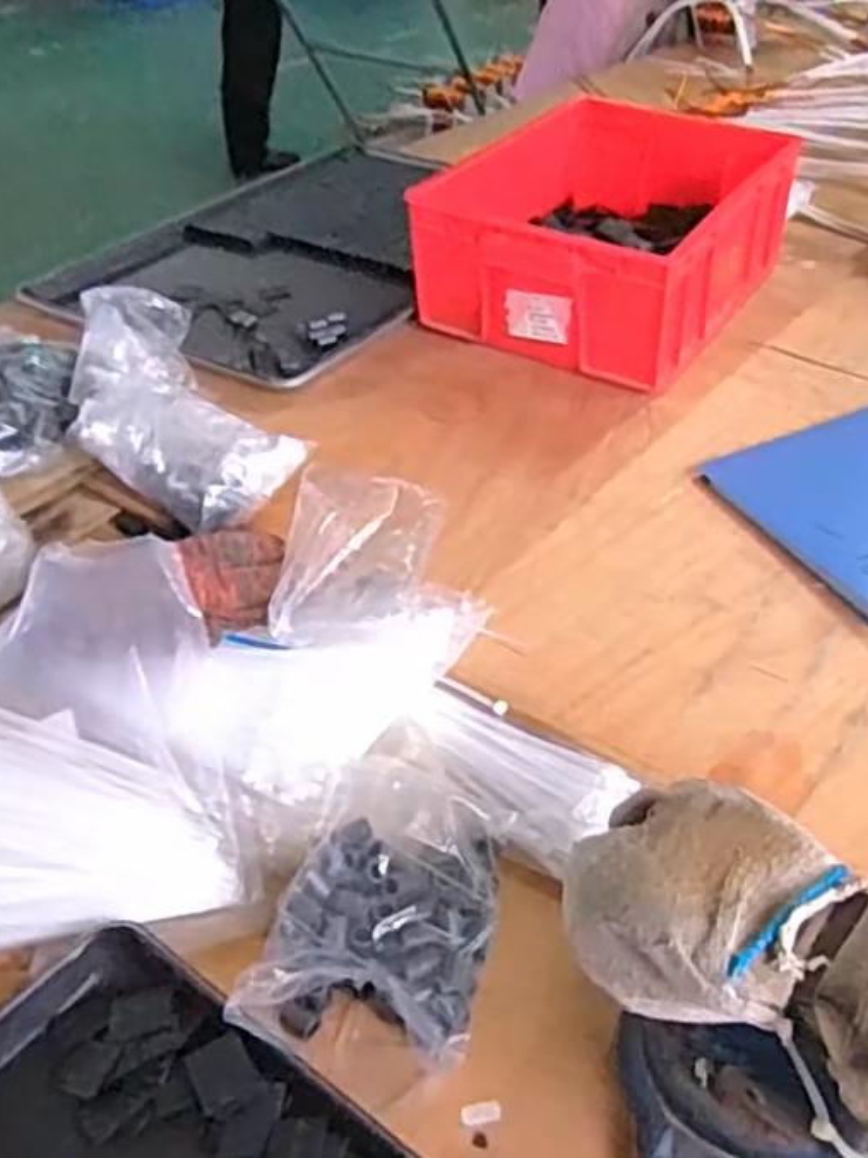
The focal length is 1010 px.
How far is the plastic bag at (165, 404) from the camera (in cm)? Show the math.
Edges: (81, 295), (266, 501)
Actual size ≈ 24.3 cm
Size in pixels = sqrt((266 - 81)^2 + (501 - 295)^2) = 277 px
Distance from the camera = focal length * actual size / size in pixels = 1010 * 24.3 / 277 = 88.6 cm
